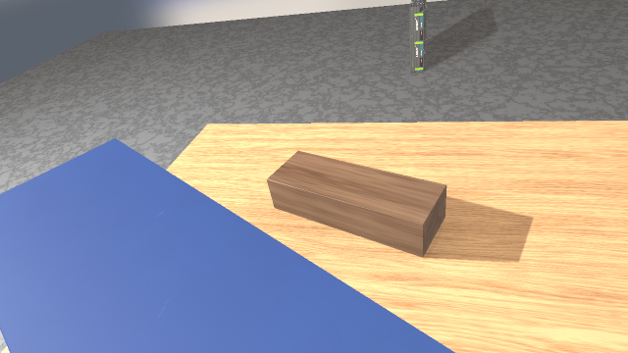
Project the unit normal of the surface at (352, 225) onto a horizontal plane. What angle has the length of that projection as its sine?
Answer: 90°
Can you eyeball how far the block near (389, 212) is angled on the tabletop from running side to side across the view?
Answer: 33°
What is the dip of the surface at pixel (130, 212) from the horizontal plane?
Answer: 0°
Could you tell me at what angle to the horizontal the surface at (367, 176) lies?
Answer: 0°
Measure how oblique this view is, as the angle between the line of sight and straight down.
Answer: 55°
